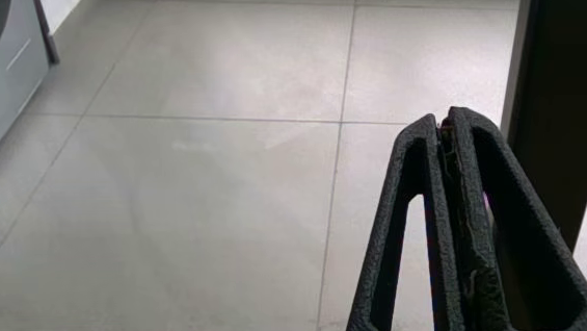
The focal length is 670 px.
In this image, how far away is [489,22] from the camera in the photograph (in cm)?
164.6

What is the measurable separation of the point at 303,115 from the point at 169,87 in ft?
1.032

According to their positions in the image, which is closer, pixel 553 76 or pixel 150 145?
pixel 553 76

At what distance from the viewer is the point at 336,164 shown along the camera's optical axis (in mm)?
1330

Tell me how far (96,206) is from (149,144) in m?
0.177

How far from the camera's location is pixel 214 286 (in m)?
1.149

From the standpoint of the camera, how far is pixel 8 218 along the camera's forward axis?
1303 mm

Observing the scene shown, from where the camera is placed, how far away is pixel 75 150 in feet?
4.647

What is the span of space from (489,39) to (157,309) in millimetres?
1006

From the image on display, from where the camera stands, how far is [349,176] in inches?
51.54

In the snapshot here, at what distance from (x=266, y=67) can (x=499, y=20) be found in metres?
0.609

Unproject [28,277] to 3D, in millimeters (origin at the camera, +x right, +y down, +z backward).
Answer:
(-438, 187, -1199)

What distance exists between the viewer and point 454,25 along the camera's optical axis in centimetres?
164.5

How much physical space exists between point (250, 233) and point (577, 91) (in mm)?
742

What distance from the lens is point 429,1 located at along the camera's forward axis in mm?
1722

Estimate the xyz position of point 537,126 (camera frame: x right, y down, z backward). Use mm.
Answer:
(237, -38, -619)

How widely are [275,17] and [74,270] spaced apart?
82.0 centimetres

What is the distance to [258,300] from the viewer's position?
1121mm

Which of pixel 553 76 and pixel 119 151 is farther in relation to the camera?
pixel 119 151

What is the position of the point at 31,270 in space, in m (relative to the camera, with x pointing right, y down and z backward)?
(-0.436, 0.177, -1.210)
